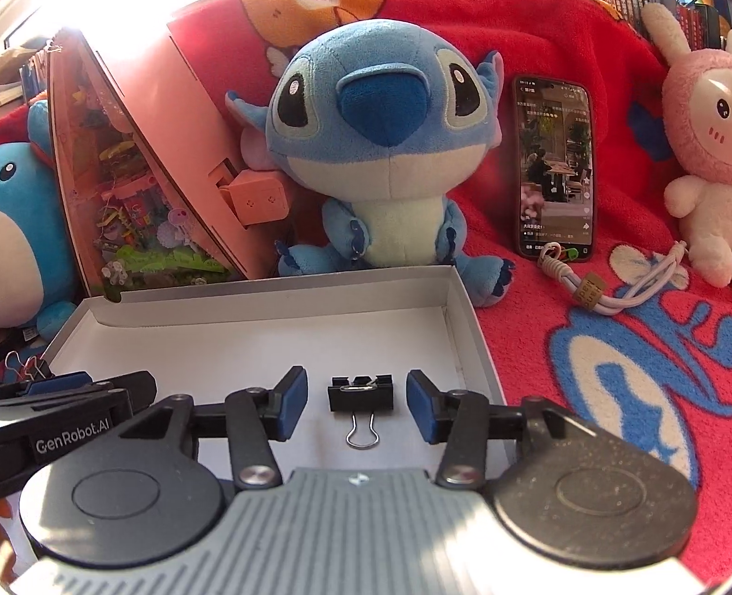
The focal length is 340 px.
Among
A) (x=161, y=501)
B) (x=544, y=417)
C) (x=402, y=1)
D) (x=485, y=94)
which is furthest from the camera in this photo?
(x=402, y=1)

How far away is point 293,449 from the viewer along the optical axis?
0.163 meters

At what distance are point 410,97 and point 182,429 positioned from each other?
171 millimetres

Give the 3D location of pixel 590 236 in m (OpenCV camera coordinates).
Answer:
(0.202, -0.053, 0.264)

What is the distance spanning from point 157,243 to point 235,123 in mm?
114

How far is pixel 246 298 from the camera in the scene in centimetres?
22.5

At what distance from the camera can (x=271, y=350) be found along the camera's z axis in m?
0.215

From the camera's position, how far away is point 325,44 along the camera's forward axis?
159 mm

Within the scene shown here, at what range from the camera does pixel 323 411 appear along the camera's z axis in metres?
0.179

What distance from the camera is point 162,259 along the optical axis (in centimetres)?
23.3

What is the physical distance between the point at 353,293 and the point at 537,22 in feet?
0.981

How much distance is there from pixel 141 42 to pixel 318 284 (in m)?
0.227

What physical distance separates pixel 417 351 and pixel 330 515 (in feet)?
0.528

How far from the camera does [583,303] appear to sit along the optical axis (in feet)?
0.695

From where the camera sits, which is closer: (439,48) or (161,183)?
(439,48)

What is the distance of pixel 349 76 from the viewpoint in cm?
15.2

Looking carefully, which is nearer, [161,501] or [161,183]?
[161,501]

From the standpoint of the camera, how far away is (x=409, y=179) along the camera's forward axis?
0.631 ft

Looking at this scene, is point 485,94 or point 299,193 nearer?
point 485,94

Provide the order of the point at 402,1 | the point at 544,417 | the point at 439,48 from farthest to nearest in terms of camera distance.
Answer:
the point at 402,1
the point at 439,48
the point at 544,417

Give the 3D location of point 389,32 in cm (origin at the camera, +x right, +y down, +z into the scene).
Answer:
(1.4, -14.8, 15.4)

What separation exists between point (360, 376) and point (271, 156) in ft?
0.498

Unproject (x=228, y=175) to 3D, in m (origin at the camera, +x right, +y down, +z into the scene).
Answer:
(-0.103, -0.092, 0.238)
